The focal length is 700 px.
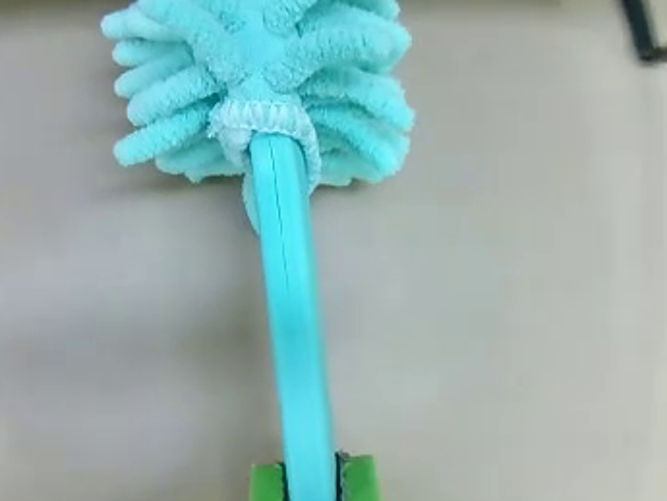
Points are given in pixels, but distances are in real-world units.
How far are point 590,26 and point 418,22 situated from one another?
0.225ft

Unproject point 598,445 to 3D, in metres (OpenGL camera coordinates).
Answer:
(0.089, -0.063, -0.216)

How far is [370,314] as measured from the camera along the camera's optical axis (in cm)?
20.3

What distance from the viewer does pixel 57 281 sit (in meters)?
0.18

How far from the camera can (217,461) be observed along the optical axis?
0.19 metres

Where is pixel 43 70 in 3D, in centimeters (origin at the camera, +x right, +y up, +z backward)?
(-8.4, 5.4, -19.0)

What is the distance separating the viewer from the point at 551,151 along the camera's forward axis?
0.22 m

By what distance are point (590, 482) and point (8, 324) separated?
0.616 feet

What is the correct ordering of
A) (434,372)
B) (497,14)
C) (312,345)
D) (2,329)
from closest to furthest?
(312,345)
(2,329)
(434,372)
(497,14)

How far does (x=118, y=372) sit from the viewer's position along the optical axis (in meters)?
0.18

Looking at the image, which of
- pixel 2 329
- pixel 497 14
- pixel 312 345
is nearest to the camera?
pixel 312 345

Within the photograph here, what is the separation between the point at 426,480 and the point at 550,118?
4.85 inches

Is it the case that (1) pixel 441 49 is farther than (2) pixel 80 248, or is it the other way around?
(1) pixel 441 49

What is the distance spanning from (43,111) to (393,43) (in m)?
0.11

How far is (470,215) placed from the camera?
8.43 inches

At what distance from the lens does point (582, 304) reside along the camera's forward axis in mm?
220

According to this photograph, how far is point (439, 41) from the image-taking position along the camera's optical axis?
220 millimetres

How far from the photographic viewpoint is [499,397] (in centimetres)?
20.9

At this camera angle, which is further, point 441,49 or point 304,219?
point 441,49

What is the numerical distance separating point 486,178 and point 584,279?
0.154 ft

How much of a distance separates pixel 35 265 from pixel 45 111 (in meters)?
0.04

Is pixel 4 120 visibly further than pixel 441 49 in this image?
No

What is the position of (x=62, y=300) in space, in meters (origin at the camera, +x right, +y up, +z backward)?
(-0.074, -0.013, -0.183)
